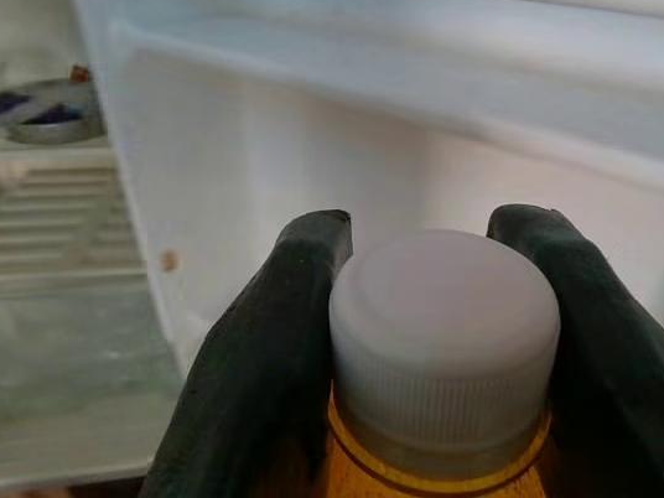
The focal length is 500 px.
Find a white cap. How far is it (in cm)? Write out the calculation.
Pixel: (444, 317)
Edges: (335, 354), (554, 354)
Size in the image = 554 − 335 = 219 px
Actual size ≈ 2.6 cm
Distance from the camera = focal length × actual size ÷ size in the image = 500 × 2.6 ÷ 219 = 5.9 cm
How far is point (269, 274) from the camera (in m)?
0.07
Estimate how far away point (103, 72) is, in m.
0.26
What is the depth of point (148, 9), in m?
0.26
